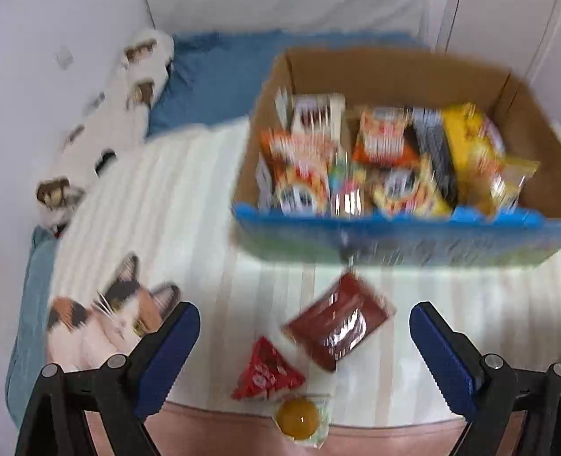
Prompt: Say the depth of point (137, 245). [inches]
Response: 11.4 inches

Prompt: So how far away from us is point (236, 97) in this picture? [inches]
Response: 36.7 inches

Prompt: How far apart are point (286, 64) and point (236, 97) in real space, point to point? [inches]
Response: 27.6 inches

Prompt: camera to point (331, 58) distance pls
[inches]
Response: 11.9 inches

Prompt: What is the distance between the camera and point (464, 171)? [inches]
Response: 9.5 inches

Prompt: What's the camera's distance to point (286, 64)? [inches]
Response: 12.2 inches

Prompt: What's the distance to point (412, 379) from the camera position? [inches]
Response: 7.9 inches

